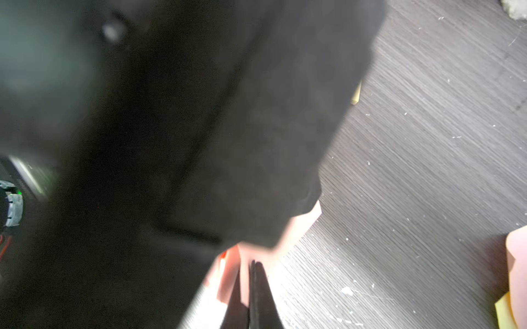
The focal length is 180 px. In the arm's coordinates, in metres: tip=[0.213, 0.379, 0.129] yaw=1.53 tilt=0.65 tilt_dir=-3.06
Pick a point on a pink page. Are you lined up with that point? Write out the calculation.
Pink page: pixel (244, 270)
Going straight down, the gripper lands at: (263, 234)
Gap right in the image ≈ -0.003 m
Gap up in the image ≈ 0.006 m, after correcting for the viewing angle (in raw pixels, the point is below the landing spot)
Image right, in the arm's axes = (cos(yaw), sin(yaw)) = (cos(1.53), sin(1.53)) = (0.041, 0.999)
Image up, in the arm's axes = (-sin(yaw), cos(yaw)) = (-0.999, 0.041)
Move = gap right × image right + gap up × image up = -0.003 × (0.041, 0.999) + 0.006 × (-0.999, 0.041) = (-0.006, -0.003) m
Goal = tip + move = (0.213, 0.379) + (-0.006, -0.003) = (0.207, 0.376) m
Length of the move = √((-0.006)² + (-0.003)²) = 0.007 m
Lined up (within 0.02 m)? 0.007 < 0.02, so yes
